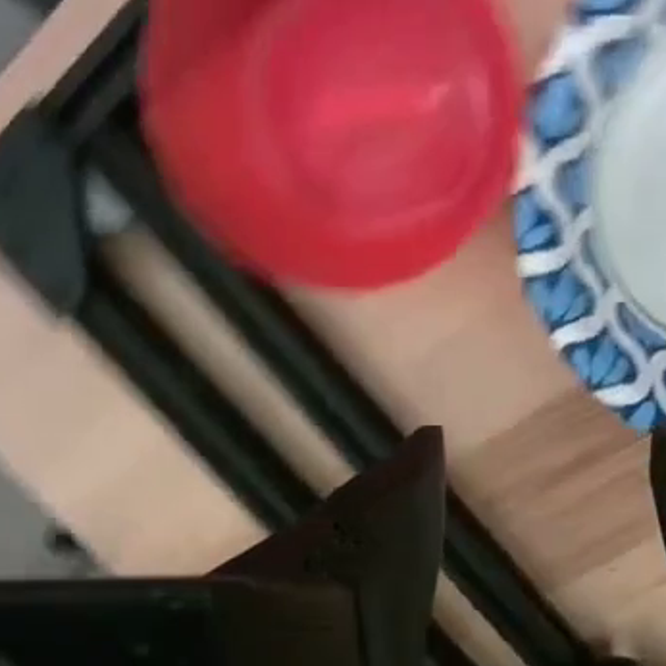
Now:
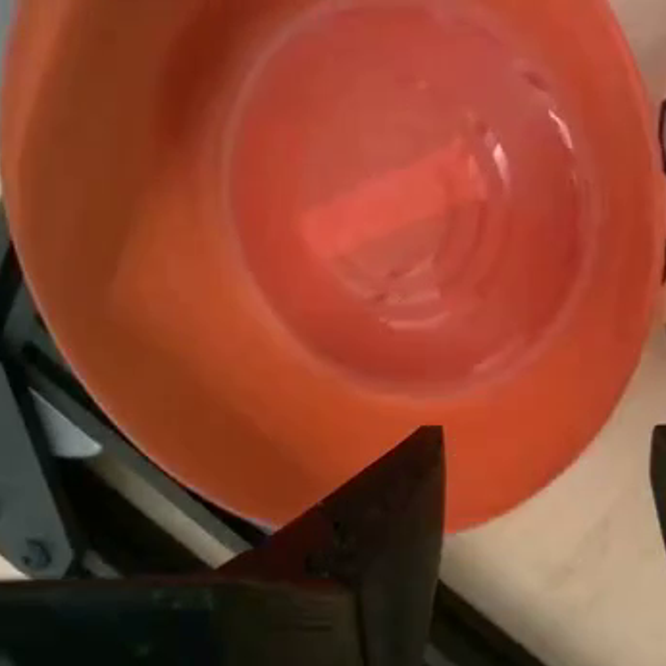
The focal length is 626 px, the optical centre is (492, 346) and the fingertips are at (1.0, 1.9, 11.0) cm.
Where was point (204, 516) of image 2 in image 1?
[191, 284]
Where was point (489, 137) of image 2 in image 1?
[438, 81]
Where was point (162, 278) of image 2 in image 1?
[207, 99]
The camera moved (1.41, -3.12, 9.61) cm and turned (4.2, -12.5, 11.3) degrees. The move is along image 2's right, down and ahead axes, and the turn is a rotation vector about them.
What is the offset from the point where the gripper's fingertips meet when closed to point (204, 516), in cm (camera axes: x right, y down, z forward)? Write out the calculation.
Same point in image 1: (191, 284)
Lens distortion: small
Corrected for the turn = (191, 284) rotated by (-4.2, 12.5, -11.3) degrees = (344, 376)
Shift in x = 344 − 204 = 140 px
Pixels from centre = 344 − 492 = -148 px
Depth = (focal length × move right − pixels from centre × move ahead) ÷ shift = (626 × 1.41 − (-148) × 9.61) ÷ 140 = (882.66 − (-1422.28)) ÷ 140 = 2304.94 ÷ 140 = 16.5 cm
Right of the camera = (x − centre x) × depth ÷ focal length = (204 − 492) × 16.5 ÷ 626 = -7.6 cm
Down from the camera = (y − centre y) × depth ÷ focal length = (516 − 346) × 16.5 ÷ 626 = 4.5 cm
Offset = (right, down, depth) − fingertips = (-7.6, 4.5, 16.5) − (1.0, 1.9, 11.0) = (-8.6, 2.6, 5.5) cm
If I closed now, would that point be between the fingertips? no
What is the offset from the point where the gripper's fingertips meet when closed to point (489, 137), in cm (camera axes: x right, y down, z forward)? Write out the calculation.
Same point in image 1: (438, 81)
Lens distortion: small
Corrected for the turn = (438, 81) rotated by (-4.2, 12.5, -11.3) degrees = (529, 136)
Shift in x = 529 − 489 = 40 px
Pixels from centre = 529 − 492 = 37 px
Depth = (focal length × move right − pixels from centre × move ahead) ÷ shift = (626 × 1.41 − 37 × 9.61) ÷ 40 = (882.66 − 355.57) ÷ 40 = 527.09 ÷ 40 = 13.2 cm
Right of the camera = (x − centre x) × depth ÷ focal length = (489 − 492) × 13.2 ÷ 626 = -0.1 cm
Down from the camera = (y − centre y) × depth ÷ focal length = (137 − 346) × 13.2 ÷ 626 = -4.4 cm
Offset = (right, down, depth) − fingertips = (-0.1, -4.4, 13.2) − (1.0, 1.9, 11.0) = (-1.1, -6.3, 2.2) cm
If I closed now, would that point be between the fingertips? no
